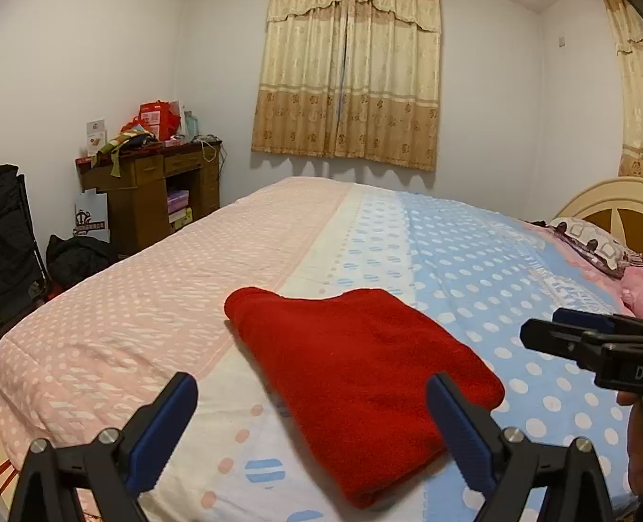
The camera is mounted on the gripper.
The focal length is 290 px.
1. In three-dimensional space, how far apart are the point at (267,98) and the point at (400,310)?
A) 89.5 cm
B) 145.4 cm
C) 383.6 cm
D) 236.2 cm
D
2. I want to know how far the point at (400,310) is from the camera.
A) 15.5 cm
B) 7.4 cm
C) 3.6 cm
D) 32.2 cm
D
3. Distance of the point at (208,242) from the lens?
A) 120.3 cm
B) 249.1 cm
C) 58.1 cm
C
